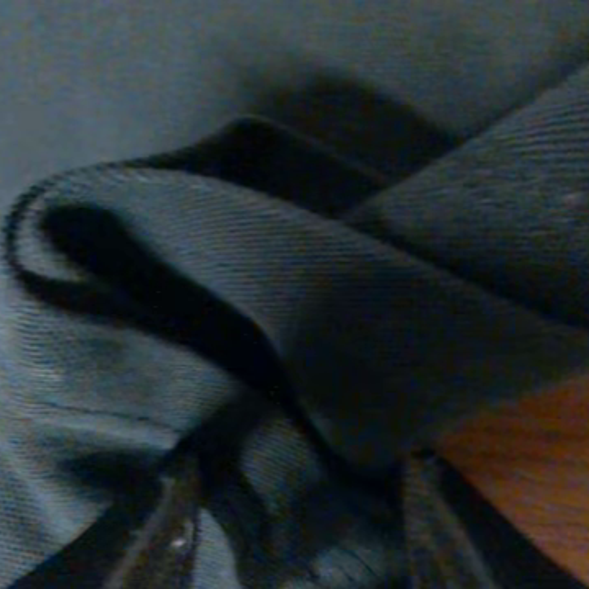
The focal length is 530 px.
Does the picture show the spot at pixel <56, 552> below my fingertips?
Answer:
yes
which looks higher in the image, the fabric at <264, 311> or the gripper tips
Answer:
the fabric at <264, 311>
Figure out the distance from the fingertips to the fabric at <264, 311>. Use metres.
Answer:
0.037 m
